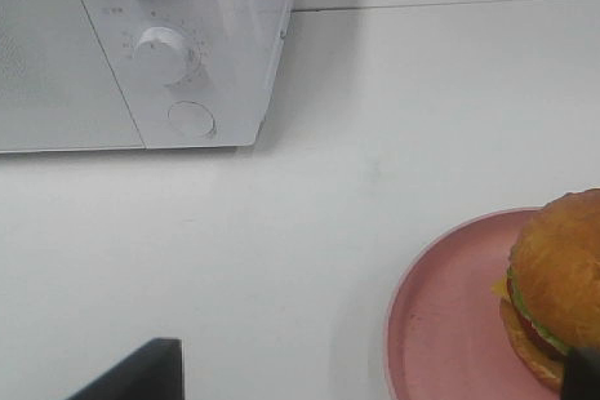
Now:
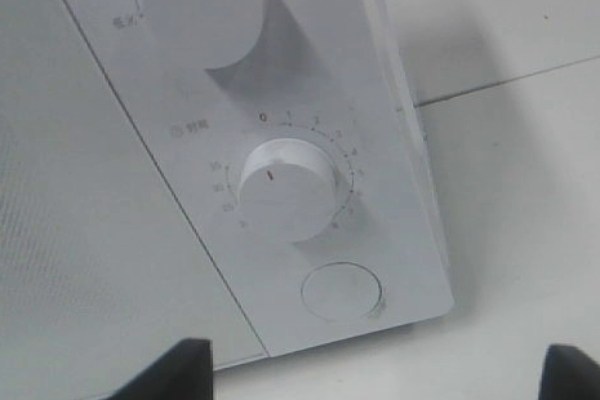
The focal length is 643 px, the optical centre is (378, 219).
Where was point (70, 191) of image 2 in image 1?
[42, 28]
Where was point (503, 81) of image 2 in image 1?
[357, 7]
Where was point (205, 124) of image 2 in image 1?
[122, 10]
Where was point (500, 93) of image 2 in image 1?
[350, 15]
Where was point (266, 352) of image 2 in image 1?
[144, 145]
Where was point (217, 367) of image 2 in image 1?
[112, 147]
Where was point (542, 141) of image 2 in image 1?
[358, 57]
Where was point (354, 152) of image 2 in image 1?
[201, 43]
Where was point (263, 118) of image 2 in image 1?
[153, 14]
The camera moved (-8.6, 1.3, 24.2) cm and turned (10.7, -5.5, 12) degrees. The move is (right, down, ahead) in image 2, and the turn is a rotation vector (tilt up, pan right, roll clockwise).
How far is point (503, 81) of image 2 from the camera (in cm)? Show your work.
Match in image 1: (357, 7)
Lens distortion: small
With the camera's turn undone = (357, 7) rotated by (-10.7, 5.5, -12) degrees = (389, 135)
Shift in x = 389 - 503 = -114 px
Pixels from centre = 389 - 378 = 11 px
Depth = (focal length * move right - pixels from centre * move ahead) / shift = (643 * (-8.6) - 11 * 24.2) / (-114) = (-5529.8 - 266.2) / (-114) = -5796 / (-114) = 50.8 cm
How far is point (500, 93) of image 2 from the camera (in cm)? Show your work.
Match in image 1: (350, 15)
Lens distortion: small
With the camera's turn undone = (350, 15) rotated by (-10.7, 5.5, -12) degrees = (384, 144)
Shift in x = 384 - 500 = -116 px
Pixels from centre = 384 - 378 = 6 px
Depth = (focal length * move right - pixels from centre * move ahead) / shift = (643 * (-8.6) - 6 * 24.2) / (-116) = (-5529.8 - 145.2) / (-116) = -5675 / (-116) = 48.9 cm
